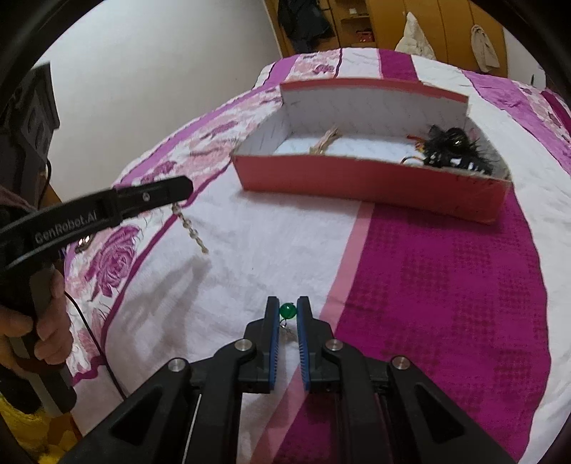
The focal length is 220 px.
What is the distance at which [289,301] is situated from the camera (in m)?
0.14

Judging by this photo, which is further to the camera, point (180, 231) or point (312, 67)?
point (312, 67)

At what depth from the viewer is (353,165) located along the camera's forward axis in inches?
6.14

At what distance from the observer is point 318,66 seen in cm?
79.7

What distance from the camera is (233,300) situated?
0.496 feet

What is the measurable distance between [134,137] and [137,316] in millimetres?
1616

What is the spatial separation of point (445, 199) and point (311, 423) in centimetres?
18.6

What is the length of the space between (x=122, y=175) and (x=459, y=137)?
0.73 m

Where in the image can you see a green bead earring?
(287, 311)

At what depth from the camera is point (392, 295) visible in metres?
0.12

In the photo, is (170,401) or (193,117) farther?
(193,117)

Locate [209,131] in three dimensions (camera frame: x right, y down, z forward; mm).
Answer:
(-180, -275, 441)

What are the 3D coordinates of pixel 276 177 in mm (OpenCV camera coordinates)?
(-8, -66, 200)

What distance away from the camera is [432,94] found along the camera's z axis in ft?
0.58

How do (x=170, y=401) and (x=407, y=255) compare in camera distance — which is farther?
(x=407, y=255)

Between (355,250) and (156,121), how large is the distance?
1.80 meters

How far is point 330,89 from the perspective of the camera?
0.24m

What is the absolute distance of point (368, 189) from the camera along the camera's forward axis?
170 mm
